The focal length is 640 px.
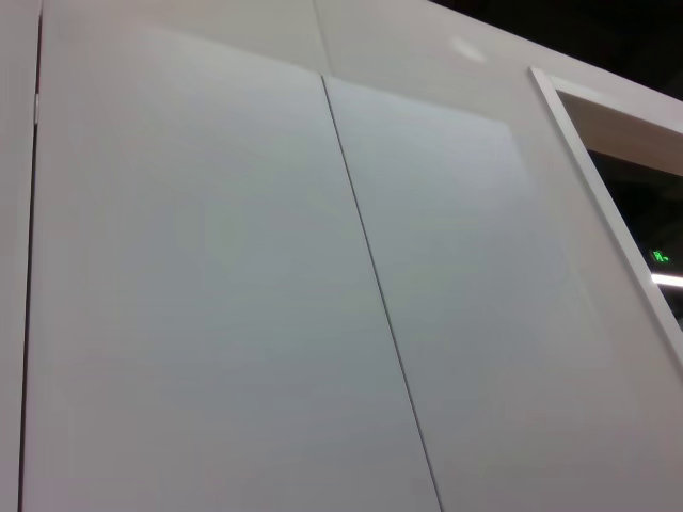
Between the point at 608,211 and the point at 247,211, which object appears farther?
the point at 608,211

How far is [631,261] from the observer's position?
4.252 ft

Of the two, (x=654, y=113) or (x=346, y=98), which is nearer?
(x=346, y=98)

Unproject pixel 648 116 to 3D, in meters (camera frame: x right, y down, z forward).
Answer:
(0.800, -0.377, 1.744)

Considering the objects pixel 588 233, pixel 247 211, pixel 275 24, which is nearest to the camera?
pixel 247 211

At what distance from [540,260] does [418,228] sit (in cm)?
27.0

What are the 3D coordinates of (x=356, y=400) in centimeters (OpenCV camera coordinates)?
(0.9, 16.4, 73.9)

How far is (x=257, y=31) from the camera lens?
1004 millimetres

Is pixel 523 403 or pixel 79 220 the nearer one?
pixel 79 220

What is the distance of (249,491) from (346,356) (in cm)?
20.4

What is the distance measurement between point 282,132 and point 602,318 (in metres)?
0.639

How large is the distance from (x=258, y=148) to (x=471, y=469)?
1.604 feet

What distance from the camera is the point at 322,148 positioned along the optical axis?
3.086ft

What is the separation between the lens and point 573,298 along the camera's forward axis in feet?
3.640

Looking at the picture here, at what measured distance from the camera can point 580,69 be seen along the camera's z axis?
5.505 ft

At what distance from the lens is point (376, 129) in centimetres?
104.5

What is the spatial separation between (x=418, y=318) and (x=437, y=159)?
343mm

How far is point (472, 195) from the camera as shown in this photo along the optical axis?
1.102 meters

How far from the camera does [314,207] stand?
2.838 feet

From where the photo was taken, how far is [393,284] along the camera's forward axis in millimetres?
876

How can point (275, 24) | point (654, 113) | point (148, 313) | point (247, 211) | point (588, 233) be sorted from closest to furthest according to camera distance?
1. point (148, 313)
2. point (247, 211)
3. point (275, 24)
4. point (588, 233)
5. point (654, 113)

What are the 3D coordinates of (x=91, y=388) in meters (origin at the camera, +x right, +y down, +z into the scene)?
(-0.230, 0.117, 0.582)

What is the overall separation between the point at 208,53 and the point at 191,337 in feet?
1.457
